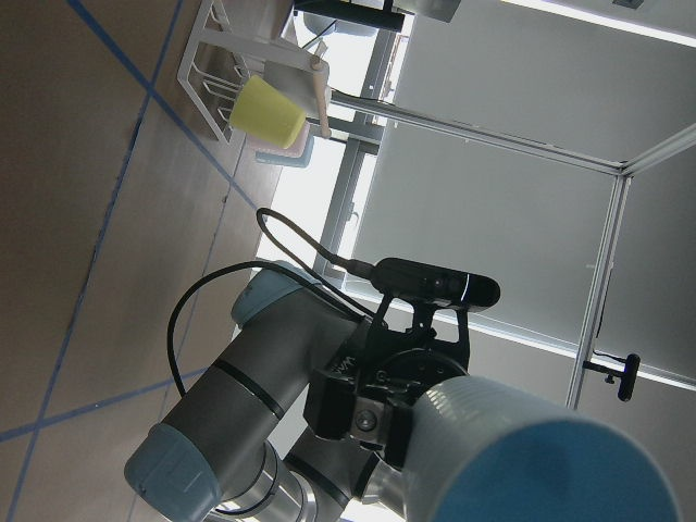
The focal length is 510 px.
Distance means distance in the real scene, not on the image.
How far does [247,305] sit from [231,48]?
36.0cm

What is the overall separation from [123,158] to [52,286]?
163 mm

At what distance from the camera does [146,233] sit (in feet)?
2.237

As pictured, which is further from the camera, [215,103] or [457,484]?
[215,103]

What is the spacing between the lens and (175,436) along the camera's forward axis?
0.430 meters

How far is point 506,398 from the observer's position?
8.12 inches

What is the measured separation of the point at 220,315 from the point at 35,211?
744 mm

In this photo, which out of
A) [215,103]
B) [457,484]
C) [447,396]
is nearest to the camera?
[457,484]

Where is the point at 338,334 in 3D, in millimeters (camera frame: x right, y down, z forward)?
(-9, 67, 478)

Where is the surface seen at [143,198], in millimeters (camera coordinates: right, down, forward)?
(-263, -84, 648)

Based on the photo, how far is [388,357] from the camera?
0.377m

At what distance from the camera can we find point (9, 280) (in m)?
0.443

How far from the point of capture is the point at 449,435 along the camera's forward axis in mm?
198

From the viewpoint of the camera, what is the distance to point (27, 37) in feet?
1.278

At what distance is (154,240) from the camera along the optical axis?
2.347 feet

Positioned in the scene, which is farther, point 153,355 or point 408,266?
point 153,355

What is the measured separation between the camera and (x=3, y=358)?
463 millimetres

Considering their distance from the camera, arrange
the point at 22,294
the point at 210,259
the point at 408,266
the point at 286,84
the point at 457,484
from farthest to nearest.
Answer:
the point at 210,259 → the point at 286,84 → the point at 22,294 → the point at 408,266 → the point at 457,484

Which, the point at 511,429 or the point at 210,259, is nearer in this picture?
the point at 511,429

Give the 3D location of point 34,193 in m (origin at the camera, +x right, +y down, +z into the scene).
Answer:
(-0.277, -0.063, 0.445)

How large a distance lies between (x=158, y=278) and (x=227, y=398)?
38.2 cm

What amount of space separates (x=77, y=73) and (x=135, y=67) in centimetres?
9.9

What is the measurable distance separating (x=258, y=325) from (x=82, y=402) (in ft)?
1.027
